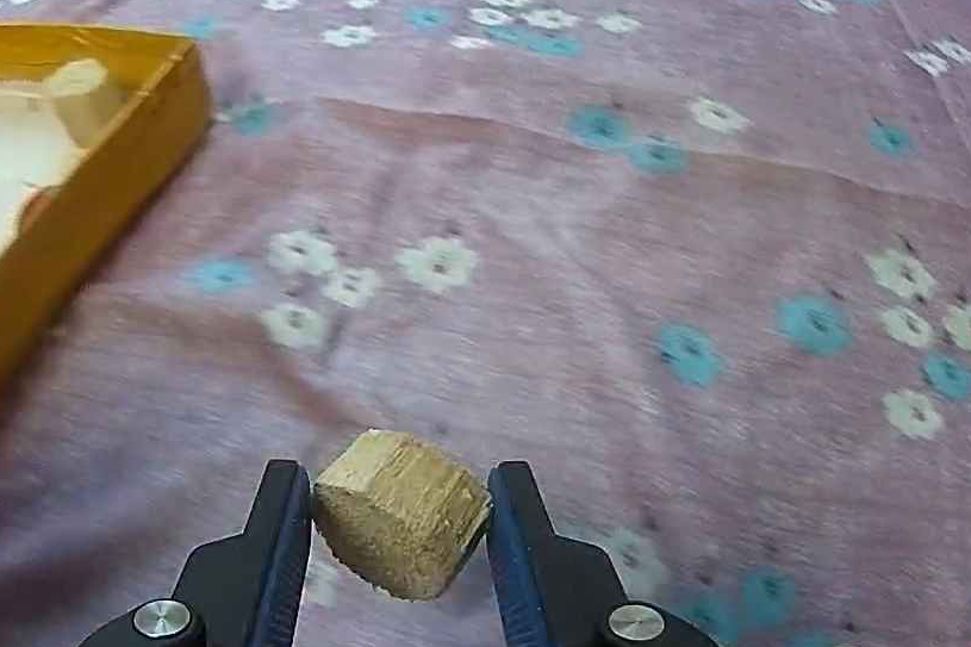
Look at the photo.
In terms of distance from the viewer, the tan cut chunk is, compared with the tray @ 147,153, closer.
Considering only the image's vertical axis, the way the tan cut chunk lies from the purple floral cloth @ 633,236 is down.
To be in the horizontal centre of the wrist-camera image, the purple floral cloth @ 633,236 would need to be nudged to the left.
direction to move the tray @ 147,153 to reach the tan cut chunk, left or right: right
Vertical direction of the tray @ 147,153 from the tan cut chunk in the frame: up
Pushing the purple floral cloth @ 633,236 to the tan cut chunk moves it, in depth from the camera, closer
